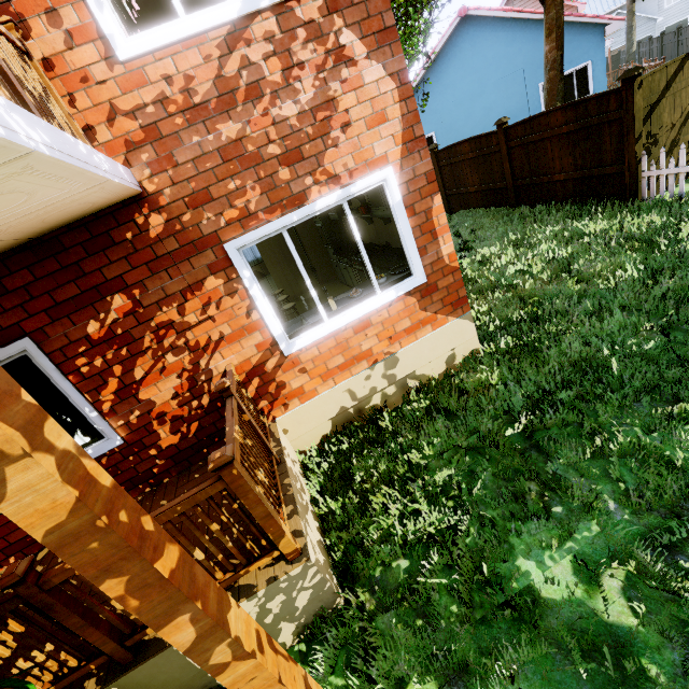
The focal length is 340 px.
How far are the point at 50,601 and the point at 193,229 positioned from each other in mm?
3005

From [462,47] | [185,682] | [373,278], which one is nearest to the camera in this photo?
[185,682]

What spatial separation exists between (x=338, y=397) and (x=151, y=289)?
2490 millimetres

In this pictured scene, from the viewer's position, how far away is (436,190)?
13.3 ft

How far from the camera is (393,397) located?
481cm

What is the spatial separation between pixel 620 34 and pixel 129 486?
57.5 metres

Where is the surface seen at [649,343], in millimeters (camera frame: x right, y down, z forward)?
(3331, -6, 3760)

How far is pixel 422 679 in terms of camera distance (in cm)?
230

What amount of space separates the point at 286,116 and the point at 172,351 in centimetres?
265

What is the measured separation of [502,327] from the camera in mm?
5496

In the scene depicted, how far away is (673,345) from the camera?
3.86 metres

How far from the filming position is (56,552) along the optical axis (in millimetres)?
1018

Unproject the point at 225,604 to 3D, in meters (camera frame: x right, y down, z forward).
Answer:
(-0.49, 1.07, 1.42)

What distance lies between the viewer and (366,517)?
353 cm

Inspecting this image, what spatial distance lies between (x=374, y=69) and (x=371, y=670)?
5.19m

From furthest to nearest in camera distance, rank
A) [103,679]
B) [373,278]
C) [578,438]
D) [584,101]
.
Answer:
[584,101], [373,278], [578,438], [103,679]

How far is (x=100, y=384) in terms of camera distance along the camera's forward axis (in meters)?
3.59

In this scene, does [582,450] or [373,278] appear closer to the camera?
[582,450]

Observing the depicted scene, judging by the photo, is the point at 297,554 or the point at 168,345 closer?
the point at 297,554

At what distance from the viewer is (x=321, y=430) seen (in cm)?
461

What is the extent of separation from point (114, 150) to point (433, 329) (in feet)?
12.8

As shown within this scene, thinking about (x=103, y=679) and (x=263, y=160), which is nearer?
(x=103, y=679)

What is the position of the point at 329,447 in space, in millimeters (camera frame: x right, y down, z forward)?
(-186, 1316, 4410)
